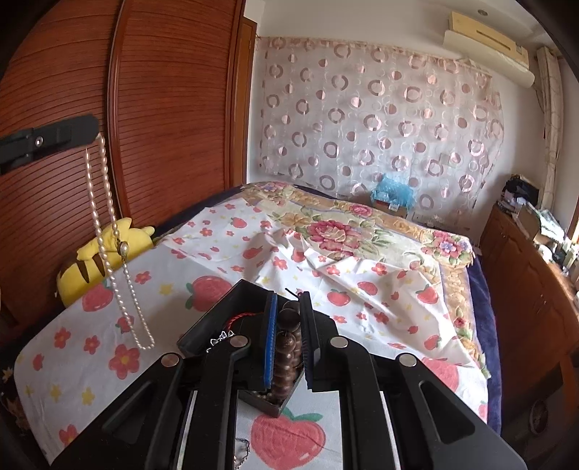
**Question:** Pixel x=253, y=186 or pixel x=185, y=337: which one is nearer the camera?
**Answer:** Pixel x=185, y=337

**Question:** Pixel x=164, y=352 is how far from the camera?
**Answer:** 23.7 cm

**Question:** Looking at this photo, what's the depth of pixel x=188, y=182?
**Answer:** 102.9 cm

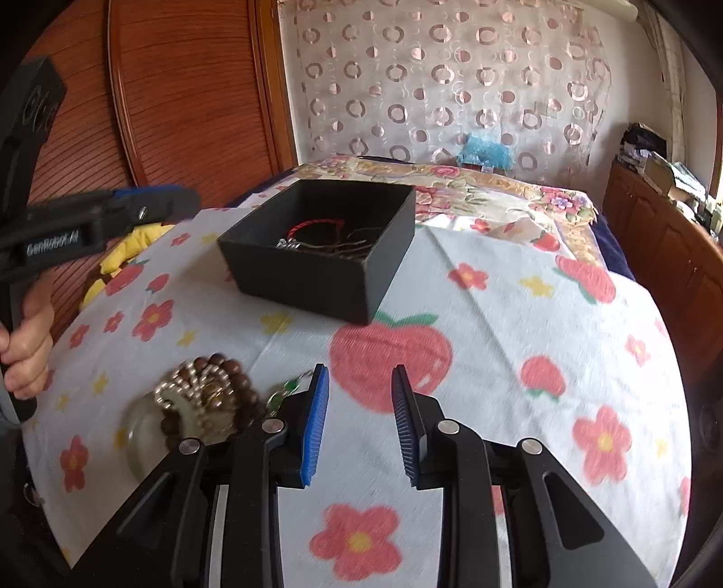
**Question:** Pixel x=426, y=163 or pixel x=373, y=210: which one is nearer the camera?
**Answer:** Pixel x=373, y=210

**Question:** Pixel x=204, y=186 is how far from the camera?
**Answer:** 87.3 cm

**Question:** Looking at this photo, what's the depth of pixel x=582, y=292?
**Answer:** 19.6 cm

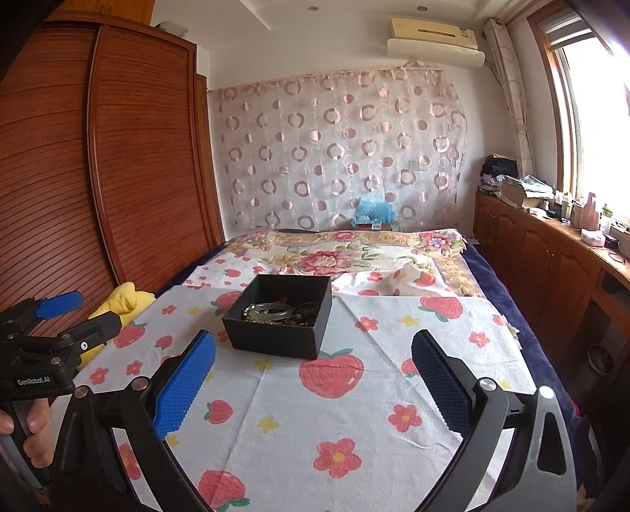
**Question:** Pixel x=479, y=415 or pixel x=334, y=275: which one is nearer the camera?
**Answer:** Pixel x=479, y=415

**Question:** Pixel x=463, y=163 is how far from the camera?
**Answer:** 169.6 cm

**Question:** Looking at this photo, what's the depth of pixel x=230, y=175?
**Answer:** 216.7 cm

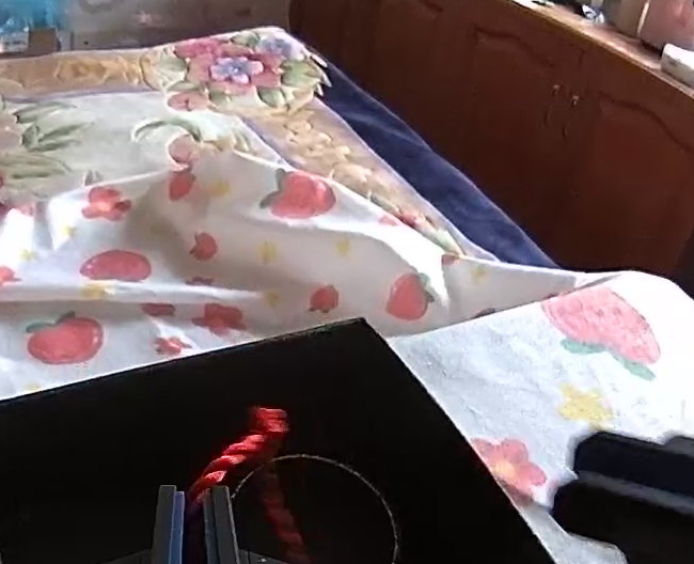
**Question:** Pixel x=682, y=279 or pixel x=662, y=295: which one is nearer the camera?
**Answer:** Pixel x=662, y=295

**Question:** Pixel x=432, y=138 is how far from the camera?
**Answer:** 176.0 cm

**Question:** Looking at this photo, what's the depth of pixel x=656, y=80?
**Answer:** 119.5 cm

